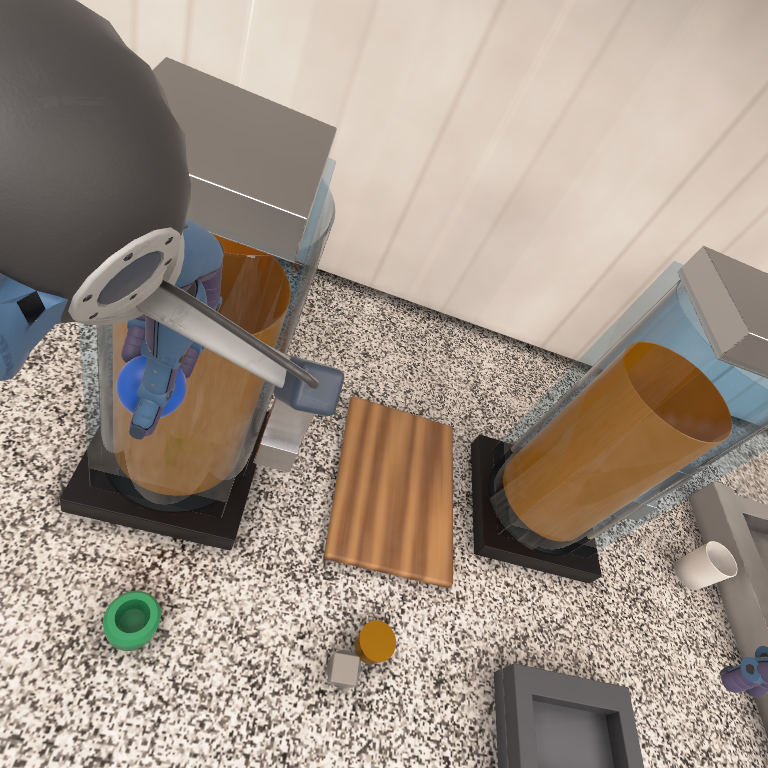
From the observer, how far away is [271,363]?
20.4 centimetres

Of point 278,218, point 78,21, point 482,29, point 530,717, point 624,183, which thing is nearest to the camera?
point 78,21

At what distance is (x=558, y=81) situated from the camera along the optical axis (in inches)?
39.26

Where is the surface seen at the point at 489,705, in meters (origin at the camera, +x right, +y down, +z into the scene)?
(0.170, 0.517, 0.874)

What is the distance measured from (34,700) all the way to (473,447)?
0.852m

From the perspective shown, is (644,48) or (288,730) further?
(644,48)

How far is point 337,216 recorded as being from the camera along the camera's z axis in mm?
1243

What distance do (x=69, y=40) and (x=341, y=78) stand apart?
1.037m

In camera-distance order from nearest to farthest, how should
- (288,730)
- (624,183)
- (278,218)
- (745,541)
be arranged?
(278,218), (288,730), (624,183), (745,541)

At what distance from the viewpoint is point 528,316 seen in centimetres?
141.4

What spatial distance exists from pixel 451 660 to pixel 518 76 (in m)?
1.035

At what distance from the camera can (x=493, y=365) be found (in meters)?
1.405

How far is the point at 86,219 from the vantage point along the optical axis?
123 mm

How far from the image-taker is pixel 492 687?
2.930 feet

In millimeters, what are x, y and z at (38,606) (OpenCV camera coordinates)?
(-470, 302, 738)

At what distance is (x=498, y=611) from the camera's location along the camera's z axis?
98.1 centimetres

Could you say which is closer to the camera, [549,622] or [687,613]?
[549,622]

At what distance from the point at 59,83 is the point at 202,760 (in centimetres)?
82.0

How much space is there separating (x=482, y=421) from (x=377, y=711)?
652 mm

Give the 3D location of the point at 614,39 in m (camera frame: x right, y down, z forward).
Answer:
(0.400, -0.597, 0.941)

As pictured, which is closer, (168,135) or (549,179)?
(168,135)

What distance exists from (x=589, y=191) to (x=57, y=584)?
1.192 metres

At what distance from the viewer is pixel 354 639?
861 mm
